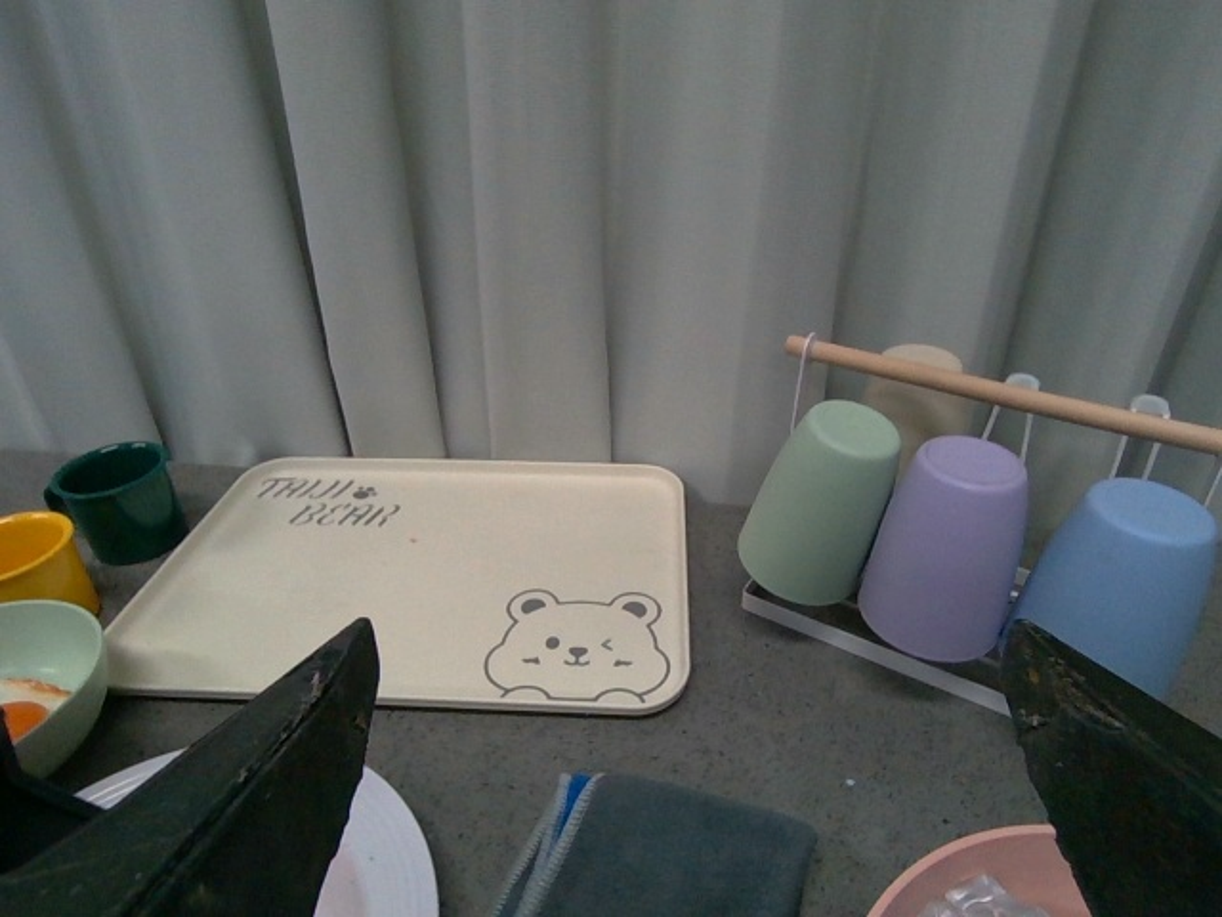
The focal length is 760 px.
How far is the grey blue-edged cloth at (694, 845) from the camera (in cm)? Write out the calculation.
Real size ≈ 13.7 cm
Edge pixels: (527, 845), (814, 845)
Size in pixels = 814 - 527 = 287 px
Depth = focal length × real size / size in pixels = 760 × 13.7 / 287 = 36.3 cm
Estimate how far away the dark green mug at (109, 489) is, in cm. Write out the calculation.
Real size ≈ 9.0 cm
Edge pixels: (100, 449), (127, 563)
Size in pixels = √((127 - 100)² + (563 - 449)²) = 117 px
Depth = focal length × real size / size in pixels = 760 × 9.0 / 117 = 58.5 cm
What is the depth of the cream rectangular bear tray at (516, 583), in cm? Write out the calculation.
Real size ≈ 37.9 cm
Edge pixels: (151, 577), (685, 591)
Size in pixels = √((685 - 151)² + (591 - 577)²) = 534 px
Depth = focal length × real size / size in pixels = 760 × 37.9 / 534 = 53.9 cm
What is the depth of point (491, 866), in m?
0.36
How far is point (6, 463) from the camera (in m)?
0.69
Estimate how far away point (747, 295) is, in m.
0.54
